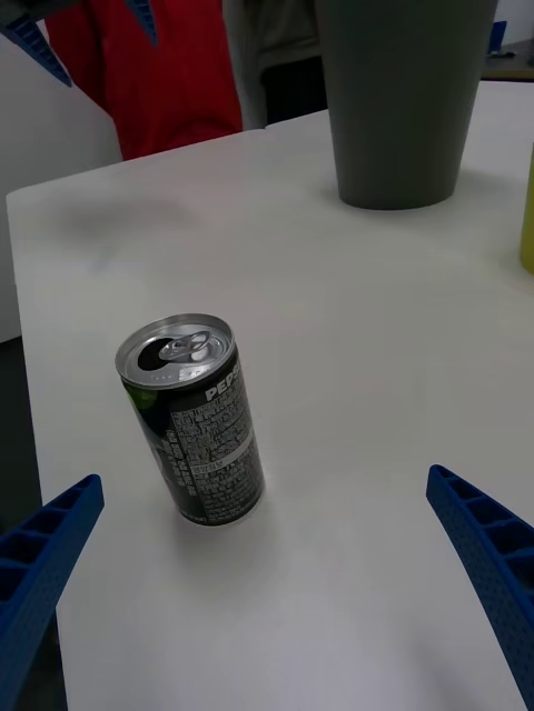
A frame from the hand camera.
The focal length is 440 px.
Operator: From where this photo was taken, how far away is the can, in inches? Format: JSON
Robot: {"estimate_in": 6.7}
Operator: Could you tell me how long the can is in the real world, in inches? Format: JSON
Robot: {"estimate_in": 4.3}
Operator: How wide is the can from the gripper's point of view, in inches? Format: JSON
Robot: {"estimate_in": 1.8}
